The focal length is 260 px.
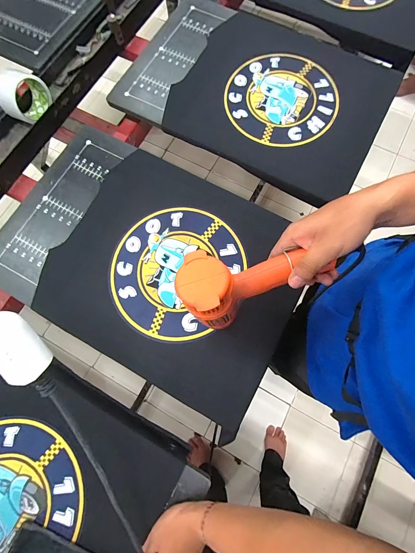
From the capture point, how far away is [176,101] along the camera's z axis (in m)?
0.63

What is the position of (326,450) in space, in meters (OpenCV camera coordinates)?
(0.547, 0.799, 1.238)

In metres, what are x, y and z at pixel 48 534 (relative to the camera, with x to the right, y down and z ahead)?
(-0.247, 0.400, 0.427)

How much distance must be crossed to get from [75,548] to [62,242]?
51.4 cm

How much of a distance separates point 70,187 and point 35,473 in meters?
0.54

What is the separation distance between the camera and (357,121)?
0.62 m

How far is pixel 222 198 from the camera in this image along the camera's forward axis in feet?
1.80

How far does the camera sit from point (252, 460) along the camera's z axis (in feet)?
4.09

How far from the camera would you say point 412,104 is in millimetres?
1684

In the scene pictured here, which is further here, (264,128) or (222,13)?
(222,13)

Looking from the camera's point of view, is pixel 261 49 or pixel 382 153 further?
pixel 382 153

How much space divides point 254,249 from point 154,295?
0.22m

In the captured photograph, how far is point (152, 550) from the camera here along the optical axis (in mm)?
401

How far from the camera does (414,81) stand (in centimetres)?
162.8

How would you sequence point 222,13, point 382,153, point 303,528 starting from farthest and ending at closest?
point 382,153 → point 222,13 → point 303,528

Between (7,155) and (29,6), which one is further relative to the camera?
(29,6)

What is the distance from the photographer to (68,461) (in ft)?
1.48

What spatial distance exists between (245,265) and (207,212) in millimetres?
138

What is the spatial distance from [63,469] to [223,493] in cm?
93.1

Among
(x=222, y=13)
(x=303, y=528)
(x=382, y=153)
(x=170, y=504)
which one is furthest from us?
(x=382, y=153)

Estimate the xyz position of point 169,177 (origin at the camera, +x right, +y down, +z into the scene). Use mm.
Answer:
(-82, -215, 560)

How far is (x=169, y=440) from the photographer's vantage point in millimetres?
485

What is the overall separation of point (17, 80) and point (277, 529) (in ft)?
2.90
